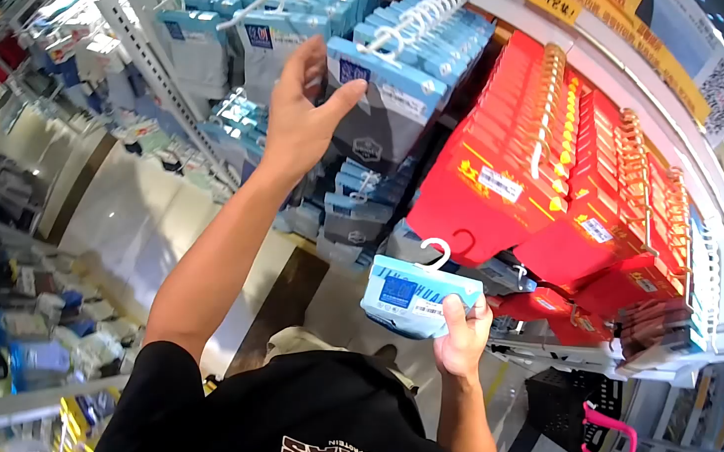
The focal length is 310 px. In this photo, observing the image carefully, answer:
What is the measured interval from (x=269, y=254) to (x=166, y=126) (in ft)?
2.897

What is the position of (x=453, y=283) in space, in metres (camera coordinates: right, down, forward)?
(0.097, 0.058, 0.305)

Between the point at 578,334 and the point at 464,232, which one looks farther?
the point at 578,334

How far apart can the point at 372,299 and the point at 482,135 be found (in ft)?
0.696

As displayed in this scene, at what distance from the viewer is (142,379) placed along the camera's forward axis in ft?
0.643

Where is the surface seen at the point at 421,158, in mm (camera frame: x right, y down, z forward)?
(115, -133, 574)

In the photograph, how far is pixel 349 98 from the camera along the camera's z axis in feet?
0.900

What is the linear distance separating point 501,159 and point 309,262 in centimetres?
139.6

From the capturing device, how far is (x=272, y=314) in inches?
60.90

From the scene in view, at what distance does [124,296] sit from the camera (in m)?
1.570

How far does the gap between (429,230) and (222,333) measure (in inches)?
60.80

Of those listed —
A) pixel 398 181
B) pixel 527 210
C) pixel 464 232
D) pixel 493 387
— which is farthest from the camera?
pixel 493 387

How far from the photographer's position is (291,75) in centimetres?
26.2

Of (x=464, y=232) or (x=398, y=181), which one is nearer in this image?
(x=464, y=232)

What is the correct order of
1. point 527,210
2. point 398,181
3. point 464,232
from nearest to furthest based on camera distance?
point 527,210 < point 464,232 < point 398,181

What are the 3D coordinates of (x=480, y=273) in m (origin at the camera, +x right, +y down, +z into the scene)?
(0.234, 0.090, 0.559)

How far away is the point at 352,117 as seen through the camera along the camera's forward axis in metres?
0.354

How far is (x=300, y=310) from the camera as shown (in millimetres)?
1545

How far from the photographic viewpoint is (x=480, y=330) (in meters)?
0.320

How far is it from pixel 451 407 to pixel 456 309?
16.1 cm

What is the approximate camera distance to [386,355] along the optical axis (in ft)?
4.921

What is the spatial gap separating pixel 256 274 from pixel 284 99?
133.7 centimetres
